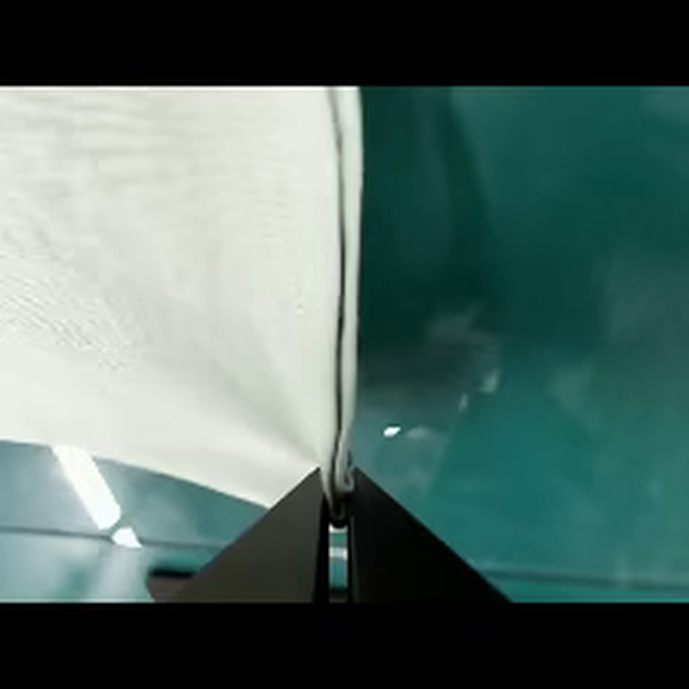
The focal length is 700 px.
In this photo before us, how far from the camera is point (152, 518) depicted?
0.31 meters

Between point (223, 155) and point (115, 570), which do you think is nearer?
point (223, 155)

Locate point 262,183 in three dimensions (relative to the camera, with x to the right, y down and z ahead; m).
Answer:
(-0.009, -0.047, 0.167)

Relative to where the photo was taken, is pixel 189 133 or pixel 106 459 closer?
pixel 189 133

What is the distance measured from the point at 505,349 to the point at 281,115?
0.311 feet

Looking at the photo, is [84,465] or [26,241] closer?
[26,241]

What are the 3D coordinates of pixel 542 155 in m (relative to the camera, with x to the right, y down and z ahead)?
(0.058, -0.054, 0.169)

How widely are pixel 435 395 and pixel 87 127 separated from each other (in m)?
0.13

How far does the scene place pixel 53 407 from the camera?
24.5 cm

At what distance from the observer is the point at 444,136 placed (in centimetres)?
17.2

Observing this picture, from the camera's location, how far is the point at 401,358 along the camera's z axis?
0.22 meters

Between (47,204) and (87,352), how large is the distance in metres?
0.05

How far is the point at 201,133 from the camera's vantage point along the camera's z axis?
163 millimetres

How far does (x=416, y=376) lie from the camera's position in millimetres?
221

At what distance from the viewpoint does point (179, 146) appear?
0.17 m

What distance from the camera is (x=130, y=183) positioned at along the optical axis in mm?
176

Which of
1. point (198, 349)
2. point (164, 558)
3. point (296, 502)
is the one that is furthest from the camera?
point (164, 558)

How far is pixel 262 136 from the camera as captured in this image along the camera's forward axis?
16.0 cm

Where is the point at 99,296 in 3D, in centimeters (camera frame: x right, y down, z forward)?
(-5.7, -2.5, 20.2)

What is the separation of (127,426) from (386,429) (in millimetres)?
88

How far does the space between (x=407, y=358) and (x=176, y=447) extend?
8.5 cm

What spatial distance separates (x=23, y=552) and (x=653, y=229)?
0.32 meters

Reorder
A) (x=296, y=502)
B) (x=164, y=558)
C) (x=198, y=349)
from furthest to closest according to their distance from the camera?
(x=164, y=558), (x=198, y=349), (x=296, y=502)
